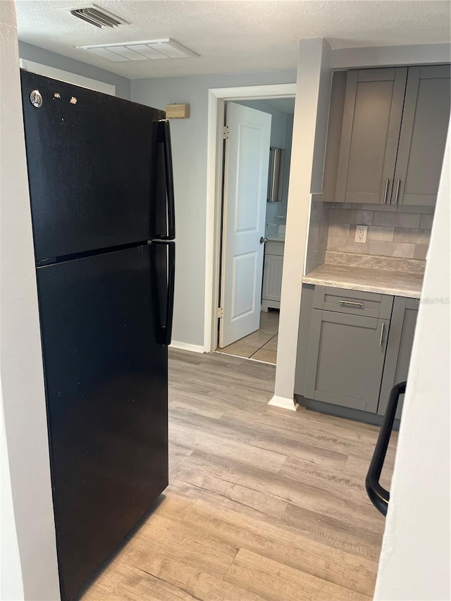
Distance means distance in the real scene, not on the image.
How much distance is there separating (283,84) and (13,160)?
2659 mm

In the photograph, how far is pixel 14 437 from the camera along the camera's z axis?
117 cm

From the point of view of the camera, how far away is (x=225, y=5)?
2018 mm

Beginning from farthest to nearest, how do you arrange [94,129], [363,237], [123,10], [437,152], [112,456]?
1. [363,237]
2. [437,152]
3. [123,10]
4. [112,456]
5. [94,129]

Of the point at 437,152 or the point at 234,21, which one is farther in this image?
the point at 437,152

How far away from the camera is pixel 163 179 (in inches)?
69.8

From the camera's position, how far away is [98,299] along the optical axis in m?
1.49

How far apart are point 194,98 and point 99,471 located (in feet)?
9.86

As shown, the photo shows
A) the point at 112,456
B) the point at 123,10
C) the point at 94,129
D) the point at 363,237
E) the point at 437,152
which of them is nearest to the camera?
the point at 94,129

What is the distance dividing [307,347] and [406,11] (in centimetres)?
192

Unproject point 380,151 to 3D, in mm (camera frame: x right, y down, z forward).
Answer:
(1002, -968, 2787)

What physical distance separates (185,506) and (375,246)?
222 centimetres

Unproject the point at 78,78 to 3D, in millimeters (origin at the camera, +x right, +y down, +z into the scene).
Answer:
(-1089, -1646, 3189)

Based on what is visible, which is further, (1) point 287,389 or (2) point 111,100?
(1) point 287,389

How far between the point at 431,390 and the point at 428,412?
0.03 meters

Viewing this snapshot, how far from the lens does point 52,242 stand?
127 centimetres

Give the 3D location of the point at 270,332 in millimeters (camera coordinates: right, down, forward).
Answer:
(475, 344, 4562)

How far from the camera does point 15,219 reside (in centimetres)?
109

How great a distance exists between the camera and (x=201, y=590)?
5.43 ft

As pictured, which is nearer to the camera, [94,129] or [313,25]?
[94,129]

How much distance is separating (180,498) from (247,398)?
1.14 meters

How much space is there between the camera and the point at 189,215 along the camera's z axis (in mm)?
3750

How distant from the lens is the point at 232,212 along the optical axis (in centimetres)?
385
